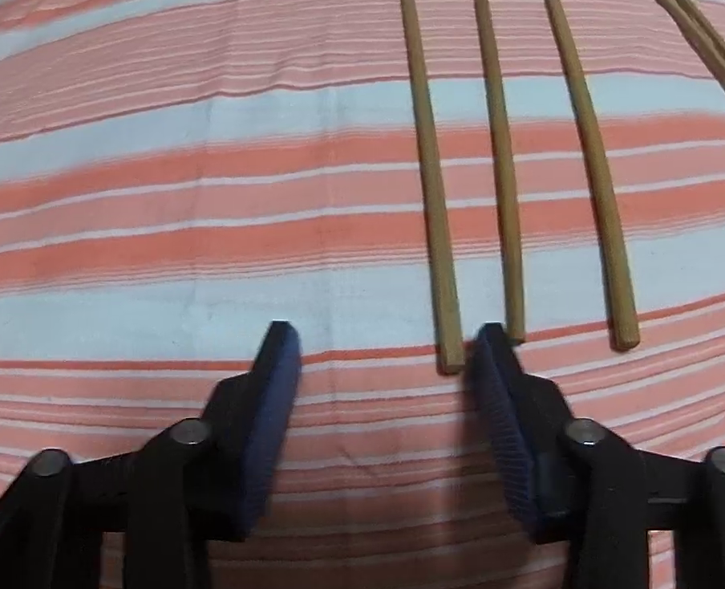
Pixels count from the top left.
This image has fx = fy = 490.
From this vantage point, how far off is the point at 7,131? A rough figure will do.
Around 178 mm
Please estimate how far the point at 670,356 lies from the point at 356,213. A rough figure will do.
Around 102 mm
is the point at 480,375 nearer to camera compared to the point at 539,438
No
What's the camera depth reading for the point at 484,115? A rough figure will do.
Around 165 mm
